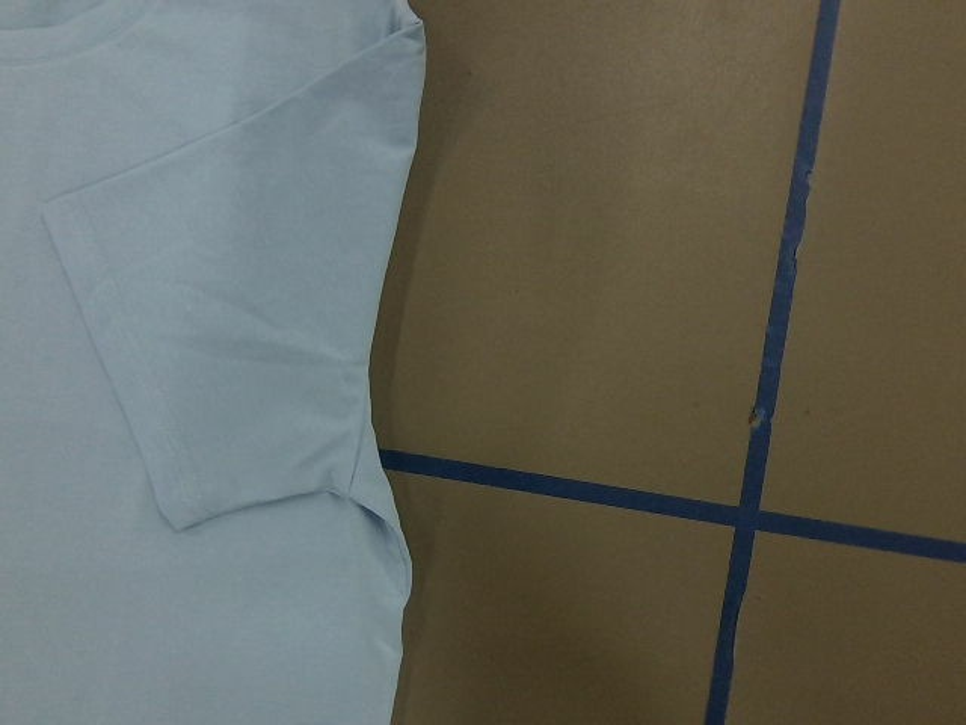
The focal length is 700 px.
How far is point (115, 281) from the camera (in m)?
0.356
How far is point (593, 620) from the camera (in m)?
0.348
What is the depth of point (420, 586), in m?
0.351
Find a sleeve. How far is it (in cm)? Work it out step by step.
Position in the image: (227, 260)
Endpoints: (233, 125), (360, 440)
Size in pixels = √((360 − 233)² + (440 − 125)²) = 340 px
Physical size ≈ 17.5 cm
Depth = focal length × physical size ÷ size in pixels = 700 × 17.5 ÷ 340 = 36.0 cm
